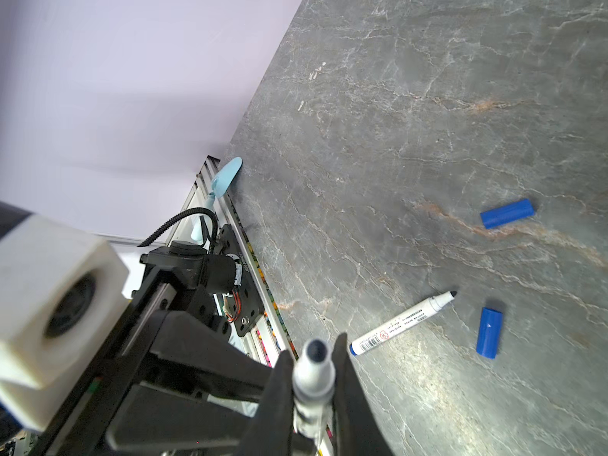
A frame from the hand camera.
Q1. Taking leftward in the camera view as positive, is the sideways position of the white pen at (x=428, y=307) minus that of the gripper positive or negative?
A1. negative

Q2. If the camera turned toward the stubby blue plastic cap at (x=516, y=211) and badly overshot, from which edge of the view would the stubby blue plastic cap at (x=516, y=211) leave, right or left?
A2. left

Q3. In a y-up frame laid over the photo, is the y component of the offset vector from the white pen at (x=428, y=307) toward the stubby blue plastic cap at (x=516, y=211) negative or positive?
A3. positive

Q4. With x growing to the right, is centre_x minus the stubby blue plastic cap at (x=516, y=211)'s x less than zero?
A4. yes

